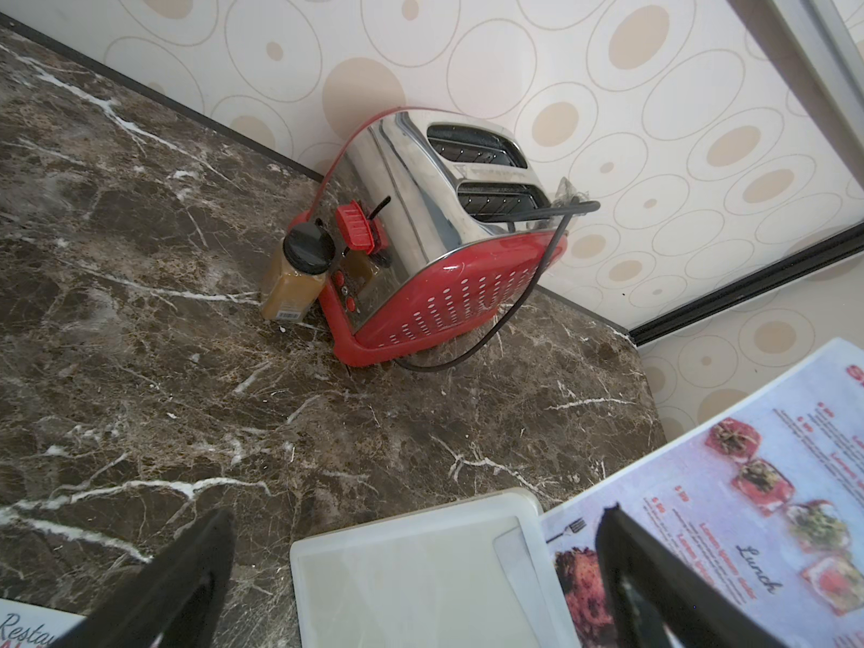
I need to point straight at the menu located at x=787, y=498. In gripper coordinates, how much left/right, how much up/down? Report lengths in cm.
Right by 14.8 cm; down by 3.4 cm
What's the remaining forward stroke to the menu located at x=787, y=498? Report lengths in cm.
3.6 cm
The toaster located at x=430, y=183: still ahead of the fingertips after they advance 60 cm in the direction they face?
No
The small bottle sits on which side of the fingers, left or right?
Left
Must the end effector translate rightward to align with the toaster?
Yes
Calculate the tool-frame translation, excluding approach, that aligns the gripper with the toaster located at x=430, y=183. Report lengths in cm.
Right by 1.4 cm; up by 4.9 cm
